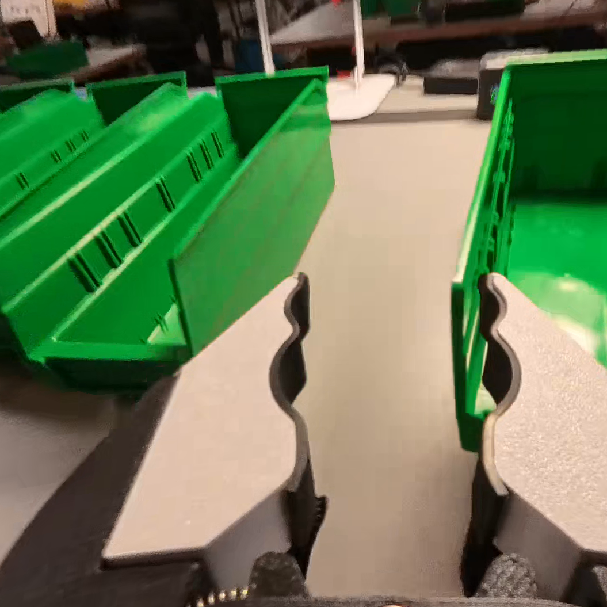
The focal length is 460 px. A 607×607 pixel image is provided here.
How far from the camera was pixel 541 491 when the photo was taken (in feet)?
0.209

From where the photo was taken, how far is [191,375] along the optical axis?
3.81 inches

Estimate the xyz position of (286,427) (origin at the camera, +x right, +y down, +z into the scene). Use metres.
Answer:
(-0.002, 0.022, 0.082)

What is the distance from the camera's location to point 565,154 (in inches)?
12.54

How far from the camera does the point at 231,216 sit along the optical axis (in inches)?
10.28

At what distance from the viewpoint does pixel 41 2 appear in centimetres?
279.1

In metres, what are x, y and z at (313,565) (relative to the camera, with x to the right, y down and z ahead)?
(0.006, 0.111, 0.194)

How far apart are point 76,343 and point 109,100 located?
33.3 centimetres

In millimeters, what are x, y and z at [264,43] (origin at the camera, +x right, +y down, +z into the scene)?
(-44, -375, 712)

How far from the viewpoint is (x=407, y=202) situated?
408 millimetres

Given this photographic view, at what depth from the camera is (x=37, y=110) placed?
1.634 ft

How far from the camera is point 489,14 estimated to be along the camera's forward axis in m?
1.510

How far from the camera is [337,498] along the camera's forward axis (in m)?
0.213
